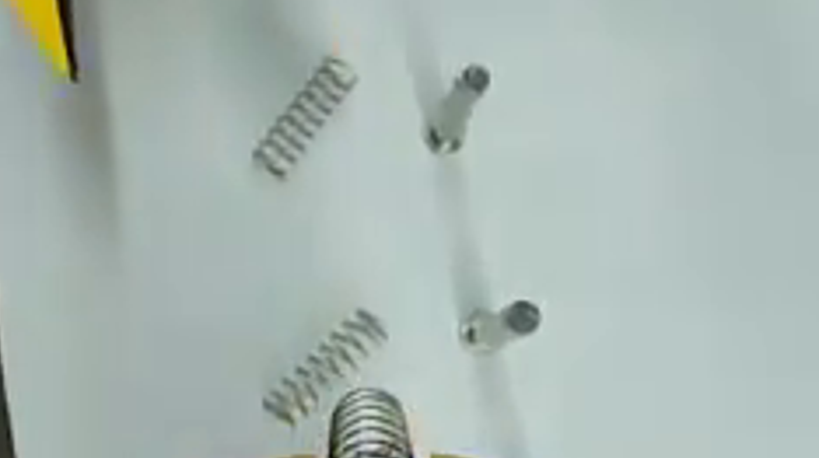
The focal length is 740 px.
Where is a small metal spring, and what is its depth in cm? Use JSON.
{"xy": [330, 85], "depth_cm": 30.4}
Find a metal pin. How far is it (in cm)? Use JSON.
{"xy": [470, 85], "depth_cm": 25.2}
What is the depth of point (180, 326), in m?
0.266
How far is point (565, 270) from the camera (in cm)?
28.3
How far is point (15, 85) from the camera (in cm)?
29.6
